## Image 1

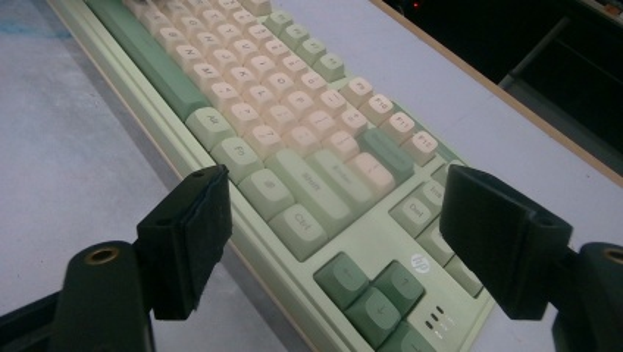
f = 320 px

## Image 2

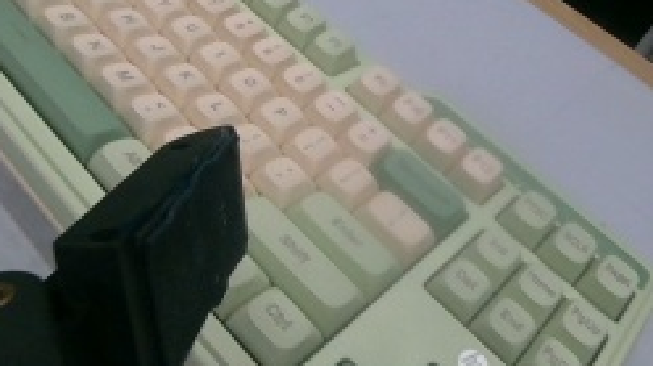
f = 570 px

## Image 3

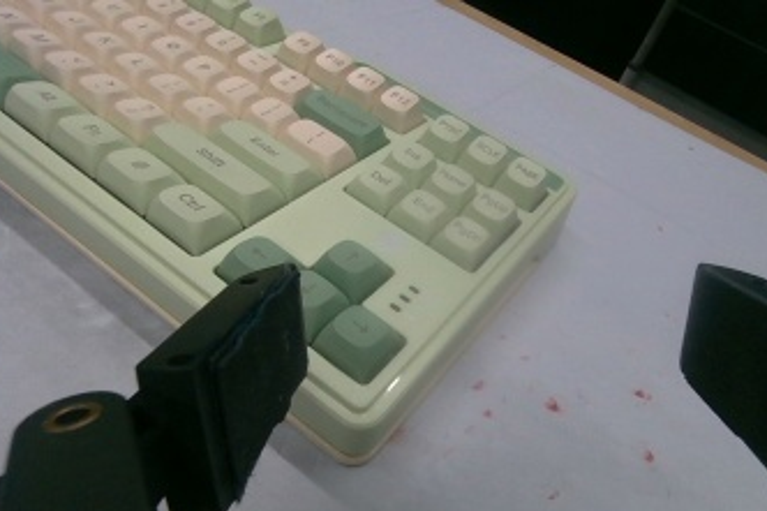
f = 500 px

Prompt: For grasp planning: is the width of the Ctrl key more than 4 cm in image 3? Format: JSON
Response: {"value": false}

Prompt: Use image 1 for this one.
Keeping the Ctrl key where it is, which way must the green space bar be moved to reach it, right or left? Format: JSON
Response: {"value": "right"}

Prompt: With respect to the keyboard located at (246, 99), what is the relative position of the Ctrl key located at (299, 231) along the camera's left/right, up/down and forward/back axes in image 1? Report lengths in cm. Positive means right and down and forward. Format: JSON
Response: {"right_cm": 3.2, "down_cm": 6.8, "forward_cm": -4.7}

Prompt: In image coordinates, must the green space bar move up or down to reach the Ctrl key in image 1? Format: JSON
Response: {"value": "down"}

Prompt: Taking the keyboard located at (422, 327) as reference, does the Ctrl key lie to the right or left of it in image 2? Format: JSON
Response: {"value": "left"}

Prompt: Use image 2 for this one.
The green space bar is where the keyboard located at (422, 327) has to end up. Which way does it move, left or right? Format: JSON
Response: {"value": "left"}

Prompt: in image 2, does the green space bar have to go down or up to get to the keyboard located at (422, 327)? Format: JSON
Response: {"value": "down"}

